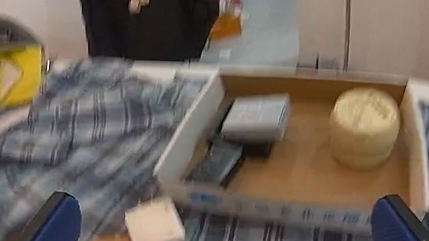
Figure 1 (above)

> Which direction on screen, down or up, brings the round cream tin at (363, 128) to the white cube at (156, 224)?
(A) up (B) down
B
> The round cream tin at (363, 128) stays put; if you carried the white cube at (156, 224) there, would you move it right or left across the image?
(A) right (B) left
A
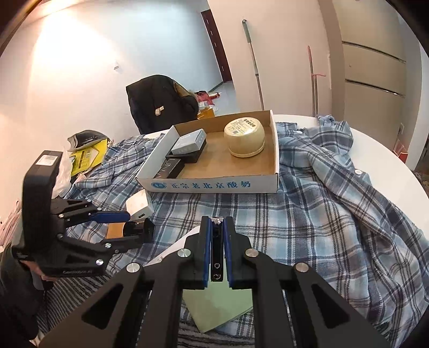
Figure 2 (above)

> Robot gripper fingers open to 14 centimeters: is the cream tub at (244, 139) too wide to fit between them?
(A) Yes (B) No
B
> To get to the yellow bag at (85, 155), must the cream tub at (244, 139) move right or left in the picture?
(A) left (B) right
A
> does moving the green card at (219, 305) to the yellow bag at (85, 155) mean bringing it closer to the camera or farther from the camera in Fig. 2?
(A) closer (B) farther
B
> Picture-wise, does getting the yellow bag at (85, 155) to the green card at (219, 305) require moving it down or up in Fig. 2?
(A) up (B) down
B
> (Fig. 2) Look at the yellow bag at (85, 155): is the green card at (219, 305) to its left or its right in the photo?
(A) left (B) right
B
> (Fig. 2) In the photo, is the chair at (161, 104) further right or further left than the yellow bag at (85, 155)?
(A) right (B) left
A
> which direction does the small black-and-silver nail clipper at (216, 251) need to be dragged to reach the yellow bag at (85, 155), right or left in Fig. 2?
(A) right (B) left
B
